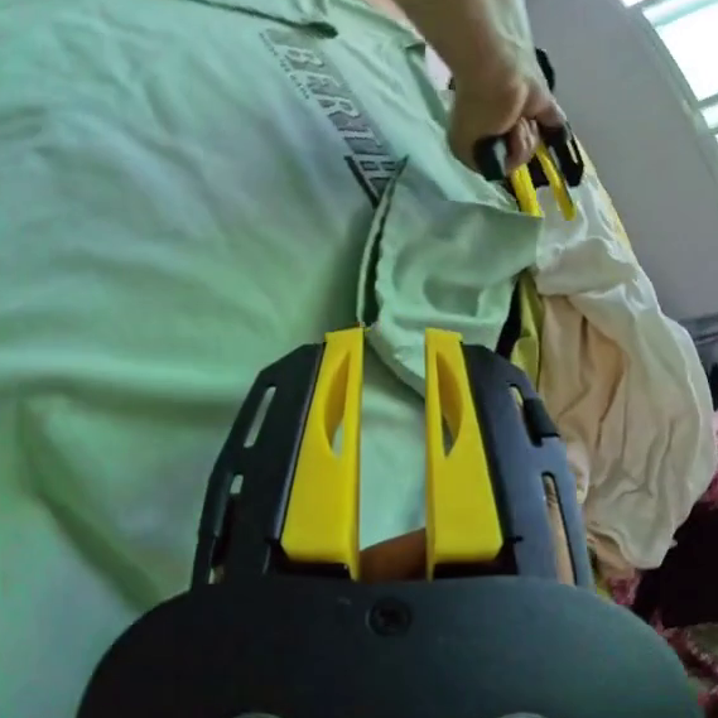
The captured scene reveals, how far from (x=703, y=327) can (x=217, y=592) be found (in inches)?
98.69

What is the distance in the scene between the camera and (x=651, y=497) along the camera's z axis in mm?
297

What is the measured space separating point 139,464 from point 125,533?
0.034m

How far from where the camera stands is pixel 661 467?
0.300 meters

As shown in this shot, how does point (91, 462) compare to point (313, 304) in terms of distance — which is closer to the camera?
point (91, 462)

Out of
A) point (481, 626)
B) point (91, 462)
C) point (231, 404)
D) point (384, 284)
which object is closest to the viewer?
point (481, 626)

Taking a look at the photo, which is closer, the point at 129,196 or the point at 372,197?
the point at 129,196

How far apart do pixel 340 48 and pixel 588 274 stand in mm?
404

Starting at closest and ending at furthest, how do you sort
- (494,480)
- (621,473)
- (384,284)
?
(494,480)
(384,284)
(621,473)

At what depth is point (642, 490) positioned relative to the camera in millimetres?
307

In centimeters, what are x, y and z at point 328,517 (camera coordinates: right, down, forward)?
(-0.7, 3.2, 6.7)

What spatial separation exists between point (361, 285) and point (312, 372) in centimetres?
13.7

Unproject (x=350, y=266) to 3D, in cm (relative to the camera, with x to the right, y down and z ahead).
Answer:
(-0.7, -6.6, 25.0)

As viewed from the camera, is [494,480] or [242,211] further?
[242,211]

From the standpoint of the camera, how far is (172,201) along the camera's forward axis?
0.181 meters

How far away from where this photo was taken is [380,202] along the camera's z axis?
26.6cm

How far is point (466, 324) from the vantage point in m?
0.287

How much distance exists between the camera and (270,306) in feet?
0.680

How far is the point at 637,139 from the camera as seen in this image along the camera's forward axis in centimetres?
130.3

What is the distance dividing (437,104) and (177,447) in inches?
18.72

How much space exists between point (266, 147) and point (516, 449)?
25.5 centimetres

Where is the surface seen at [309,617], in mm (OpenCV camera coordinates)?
(-9, 40, 46)

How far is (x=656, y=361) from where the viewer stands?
1.035ft
